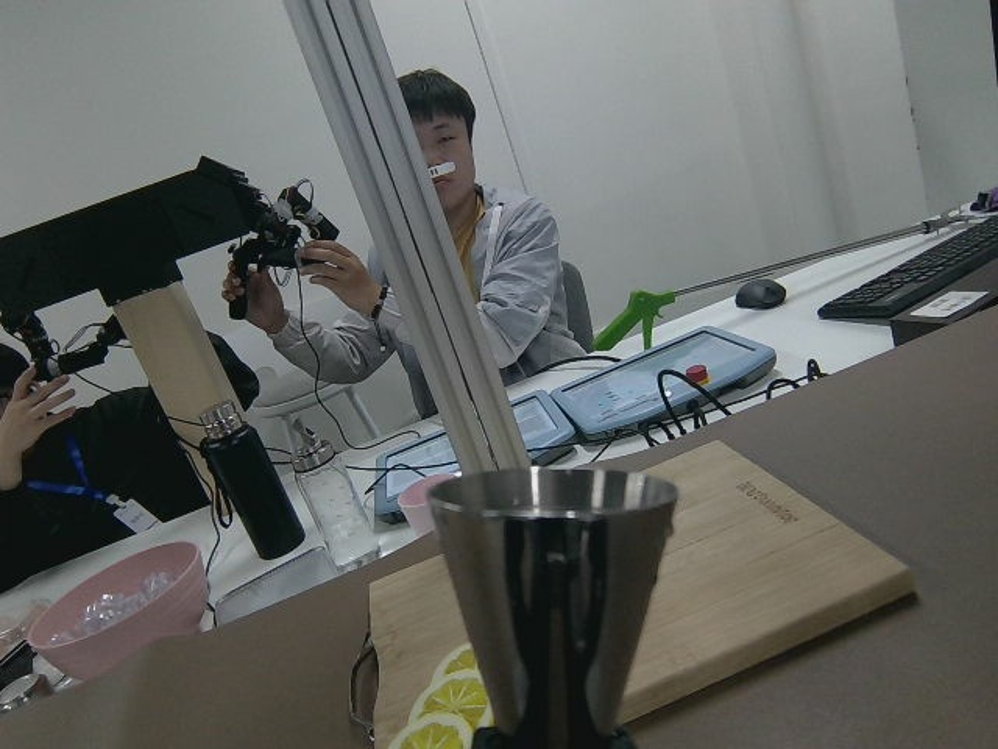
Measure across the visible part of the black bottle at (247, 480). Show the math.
Physical size ≈ 7.1 cm
Edge pixels: (225, 492), (273, 468)
Size in the image = √((273 - 225)² + (492 - 468)²) = 54 px
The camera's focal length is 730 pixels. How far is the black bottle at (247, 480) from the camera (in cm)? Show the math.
Distance = focal length × physical size / size in the image = 730 × 7.1 / 54 = 96.0 cm
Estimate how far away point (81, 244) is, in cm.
112.0
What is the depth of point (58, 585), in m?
1.221
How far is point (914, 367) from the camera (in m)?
0.685
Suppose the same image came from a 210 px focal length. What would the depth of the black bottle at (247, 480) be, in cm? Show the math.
Distance = focal length × physical size / size in the image = 210 × 7.1 / 54 = 27.6 cm
